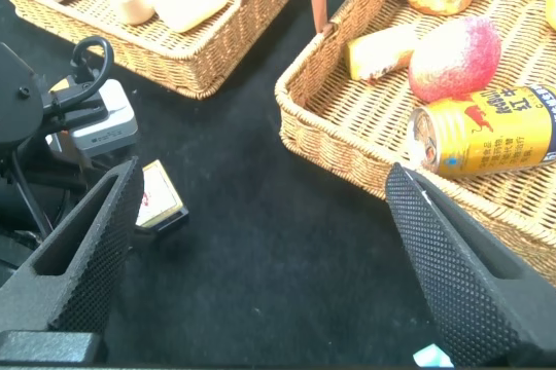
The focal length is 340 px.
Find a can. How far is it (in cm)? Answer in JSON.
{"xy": [494, 130], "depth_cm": 23.7}
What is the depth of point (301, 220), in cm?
30.4
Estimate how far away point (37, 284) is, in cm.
7.2
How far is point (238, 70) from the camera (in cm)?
39.4
